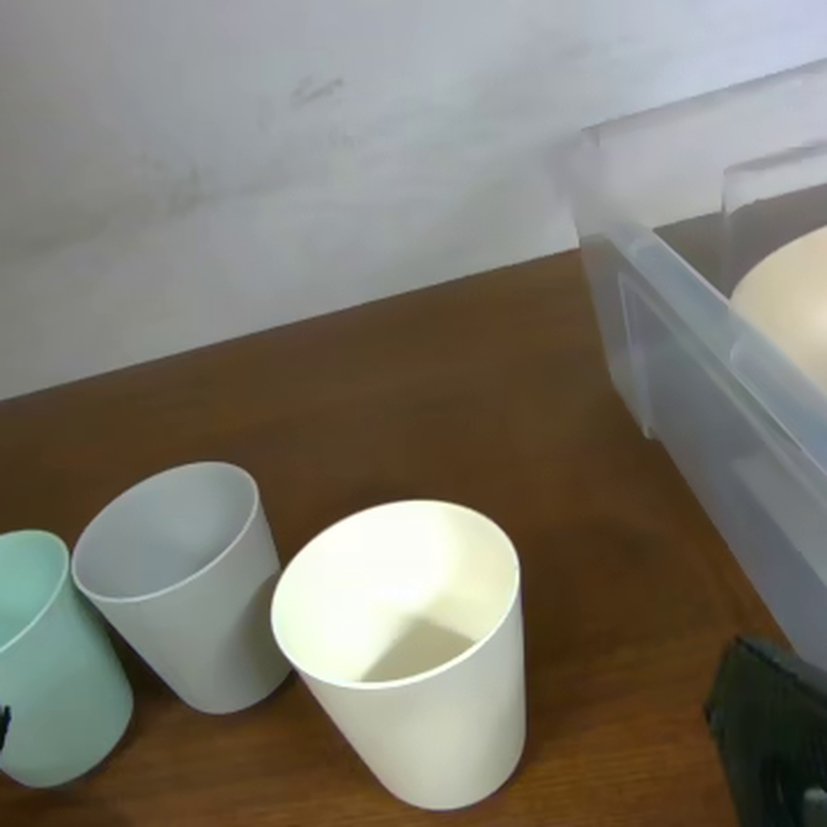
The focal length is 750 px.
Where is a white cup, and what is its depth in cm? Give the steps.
Pixel: (173, 550)
Endpoints: (127, 493), (288, 667)
Span in the image = √((288 - 127)² + (667 - 493)²) = 237 px
Physical span ≈ 9.8 cm
Depth = focal length · physical span / span in the image = 750 · 9.8 / 237 = 31.0 cm
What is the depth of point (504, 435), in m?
0.42
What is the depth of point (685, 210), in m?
0.40
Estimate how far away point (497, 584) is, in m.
0.24
